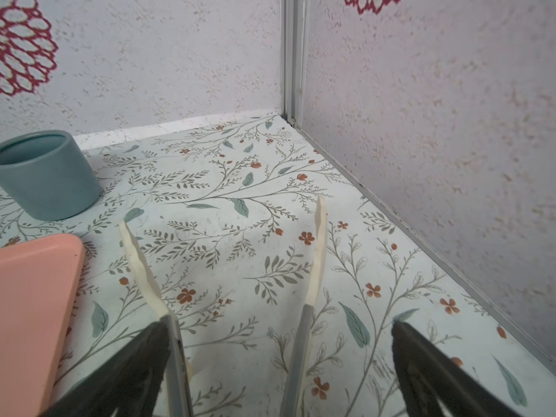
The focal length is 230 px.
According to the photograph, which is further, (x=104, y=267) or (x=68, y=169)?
(x=68, y=169)

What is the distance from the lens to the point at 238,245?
0.247 m

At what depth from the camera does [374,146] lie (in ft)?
1.135

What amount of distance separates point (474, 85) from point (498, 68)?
0.020m

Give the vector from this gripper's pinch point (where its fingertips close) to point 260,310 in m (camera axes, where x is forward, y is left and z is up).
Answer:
(0.103, 0.015, -0.032)

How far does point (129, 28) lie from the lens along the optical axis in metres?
0.364

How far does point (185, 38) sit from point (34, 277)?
38.5 centimetres

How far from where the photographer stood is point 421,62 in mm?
250

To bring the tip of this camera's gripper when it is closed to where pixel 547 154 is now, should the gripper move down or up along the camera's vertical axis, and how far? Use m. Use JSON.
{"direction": "up", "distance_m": 0.089}

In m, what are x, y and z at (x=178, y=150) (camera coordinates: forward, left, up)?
(0.387, 0.164, 0.091)

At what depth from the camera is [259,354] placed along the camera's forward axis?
0.576 feet

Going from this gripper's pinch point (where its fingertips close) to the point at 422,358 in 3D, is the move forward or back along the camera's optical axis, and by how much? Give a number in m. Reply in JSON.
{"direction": "back", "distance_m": 0.018}

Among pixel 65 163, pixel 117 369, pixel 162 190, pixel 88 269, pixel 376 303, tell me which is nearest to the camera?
pixel 117 369

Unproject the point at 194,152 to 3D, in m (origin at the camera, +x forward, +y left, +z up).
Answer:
(0.382, 0.137, 0.086)

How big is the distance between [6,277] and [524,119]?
1.551ft

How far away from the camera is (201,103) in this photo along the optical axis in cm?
46.9

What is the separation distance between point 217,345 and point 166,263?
95 millimetres

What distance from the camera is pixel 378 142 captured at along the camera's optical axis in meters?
0.335

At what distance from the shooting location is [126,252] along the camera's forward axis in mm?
236

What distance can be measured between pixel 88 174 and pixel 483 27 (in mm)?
427

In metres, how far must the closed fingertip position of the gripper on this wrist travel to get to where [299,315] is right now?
0.107

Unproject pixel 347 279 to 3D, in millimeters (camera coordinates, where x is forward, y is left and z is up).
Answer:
(217, -65, -61)

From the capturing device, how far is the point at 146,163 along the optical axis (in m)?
0.360

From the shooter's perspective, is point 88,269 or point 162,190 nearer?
point 88,269

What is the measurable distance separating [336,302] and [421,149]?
7.98 inches

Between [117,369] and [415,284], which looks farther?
[415,284]

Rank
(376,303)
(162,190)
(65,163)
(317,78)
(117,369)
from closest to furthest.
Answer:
(117,369), (376,303), (65,163), (162,190), (317,78)
